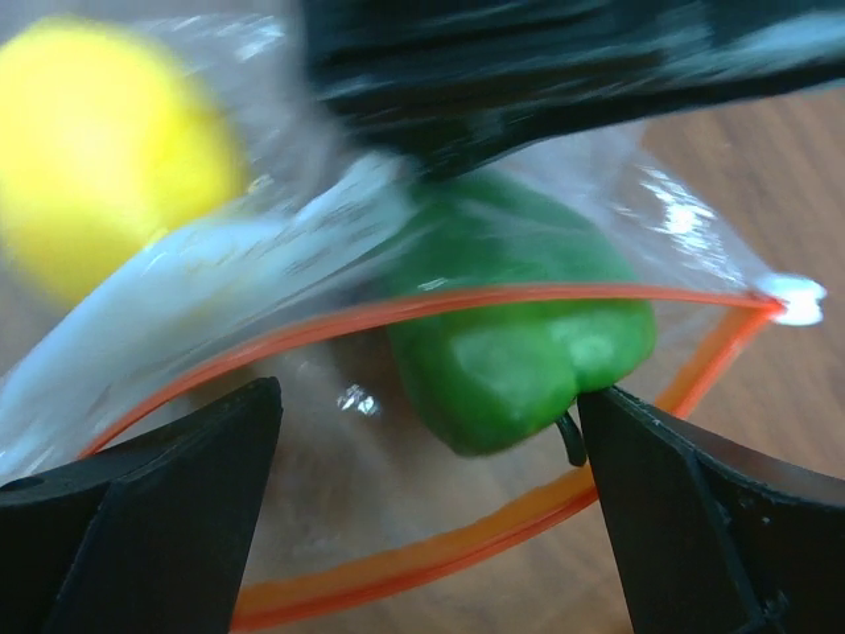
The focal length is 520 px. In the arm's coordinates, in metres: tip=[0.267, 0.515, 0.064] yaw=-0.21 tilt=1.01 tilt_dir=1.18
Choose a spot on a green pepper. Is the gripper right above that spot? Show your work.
Green pepper: at (515, 344)
Going straight down, the gripper lands at: (428, 387)
Gap right in the image ~ 0.012 m
Gap up in the image ~ 0.010 m
Image right, in the arm's axes = (cos(yaw), sin(yaw)) = (cos(-0.21), sin(-0.21)) = (0.978, -0.208)
Image up, in the arm's axes = (-sin(yaw), cos(yaw)) = (0.208, 0.978)
Move = gap right * image right + gap up * image up = 0.012 * (0.978, -0.208) + 0.010 * (0.208, 0.978) = (0.014, 0.007) m
New position = tip + move = (0.267, 0.515) + (0.014, 0.007) = (0.281, 0.522) m
Distance to move = sqrt(0.014**2 + 0.007**2) = 0.016 m
Lined up (within 0.02 m)? 0.016 < 0.02, so yes
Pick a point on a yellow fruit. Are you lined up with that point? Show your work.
Yellow fruit: at (99, 145)
Going straight down, the gripper lands at: (428, 387)
Gap right in the image ~ -0.082 m
Gap up in the image ~ 0.054 m
Image right, in the arm's axes = (cos(yaw), sin(yaw)) = (cos(-0.21), sin(-0.21)) = (0.978, -0.208)
Image up, in the arm's axes = (-sin(yaw), cos(yaw)) = (0.208, 0.978)
Move = gap right * image right + gap up * image up = -0.082 * (0.978, -0.208) + 0.054 * (0.208, 0.978) = (-0.069, 0.070) m
New position = tip + move = (0.267, 0.515) + (-0.069, 0.070) = (0.198, 0.585) m
Distance to move = sqrt((-0.069)**2 + 0.070**2) = 0.098 m
Lined up (within 0.02 m)? 0.098 >= 0.02, so no
